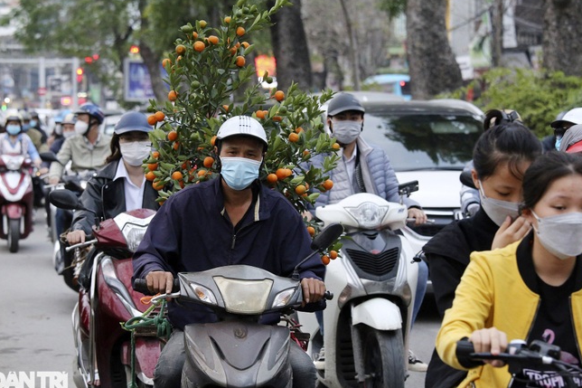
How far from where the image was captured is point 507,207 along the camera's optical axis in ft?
22.0

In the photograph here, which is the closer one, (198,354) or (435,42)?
(198,354)

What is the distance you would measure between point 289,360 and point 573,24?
19662mm

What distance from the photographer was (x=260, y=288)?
7886 mm

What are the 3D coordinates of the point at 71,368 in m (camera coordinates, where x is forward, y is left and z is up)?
(14.95, 1.57, -1.25)

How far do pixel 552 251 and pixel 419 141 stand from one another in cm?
1483

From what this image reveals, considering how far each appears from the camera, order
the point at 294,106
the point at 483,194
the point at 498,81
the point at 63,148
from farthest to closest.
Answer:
the point at 498,81
the point at 63,148
the point at 294,106
the point at 483,194

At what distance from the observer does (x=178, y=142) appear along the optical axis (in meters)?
10.3

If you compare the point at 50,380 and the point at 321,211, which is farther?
the point at 50,380

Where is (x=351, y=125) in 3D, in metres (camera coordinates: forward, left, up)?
(14.08, -0.40, 0.46)

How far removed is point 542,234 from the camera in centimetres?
579

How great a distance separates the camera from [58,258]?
2034 centimetres

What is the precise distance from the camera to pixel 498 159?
22.3 feet

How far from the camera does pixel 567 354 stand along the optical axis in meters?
5.90

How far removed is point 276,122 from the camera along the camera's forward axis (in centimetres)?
1045

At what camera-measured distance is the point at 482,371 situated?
238 inches

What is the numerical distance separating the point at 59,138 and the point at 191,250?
86.4 feet

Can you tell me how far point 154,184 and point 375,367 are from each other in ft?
6.30

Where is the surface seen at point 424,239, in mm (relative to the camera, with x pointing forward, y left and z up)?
(18347, -1170, -397)

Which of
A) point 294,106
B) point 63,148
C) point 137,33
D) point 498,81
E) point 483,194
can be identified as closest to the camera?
point 483,194

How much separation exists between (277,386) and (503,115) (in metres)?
3.62

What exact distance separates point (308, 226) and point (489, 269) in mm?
4527

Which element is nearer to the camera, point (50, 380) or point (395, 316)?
point (395, 316)
